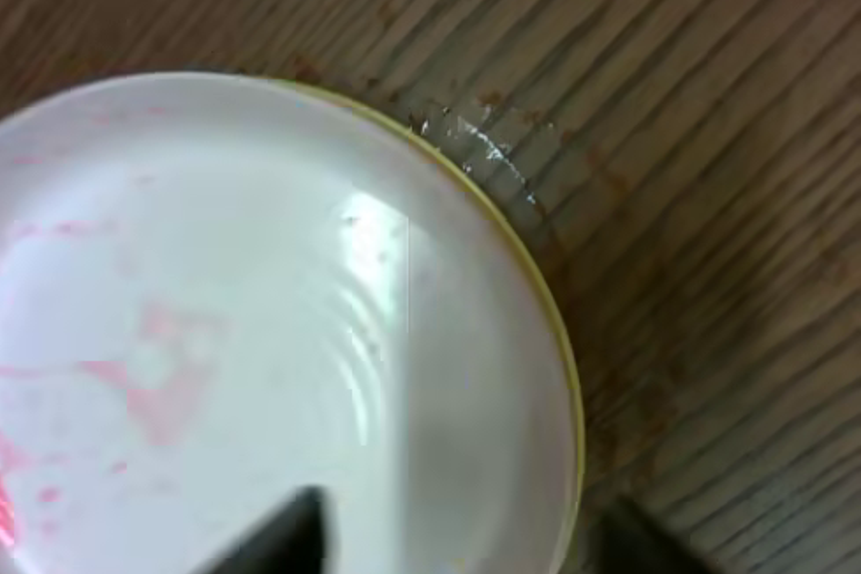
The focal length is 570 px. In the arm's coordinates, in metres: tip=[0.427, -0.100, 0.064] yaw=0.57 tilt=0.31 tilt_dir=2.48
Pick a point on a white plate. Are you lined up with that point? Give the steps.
White plate: at (228, 310)
Spot straight below the gripper: (484, 407)
Offset right in the image ≈ -0.073 m
Offset up in the image ≈ 0.025 m
Image right, in the arm's axes = (cos(yaw), sin(yaw)) = (cos(0.57), sin(0.57)) = (0.842, 0.540)
Image up, in the arm's axes = (-sin(yaw), cos(yaw)) = (-0.540, 0.842)
Move = offset right · image right + offset up · image up = -0.073 · (0.842, 0.540) + 0.025 · (-0.540, 0.842) = (-0.075, -0.018) m
New position = tip + move = (0.427, -0.100) + (-0.075, -0.018) = (0.352, -0.118) m
Length of the move = √((-0.075)² + (-0.018)²) = 0.077 m
Lined up (within 0.02 m)? 0.077 ≥ 0.02, so no
